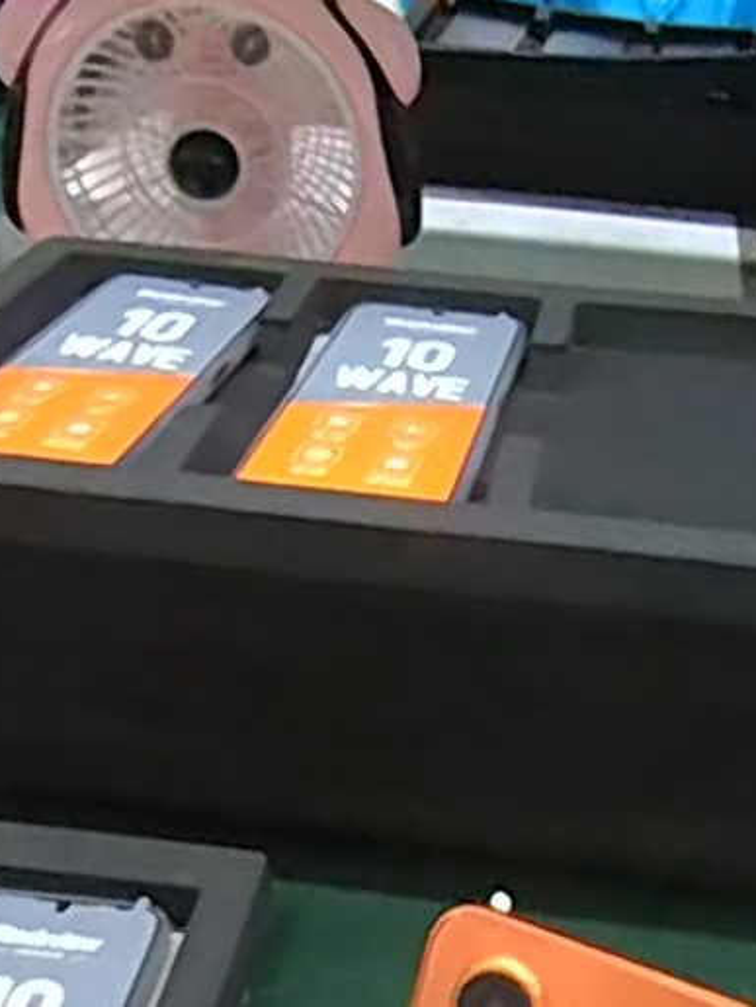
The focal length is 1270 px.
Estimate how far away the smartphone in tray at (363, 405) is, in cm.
49.5
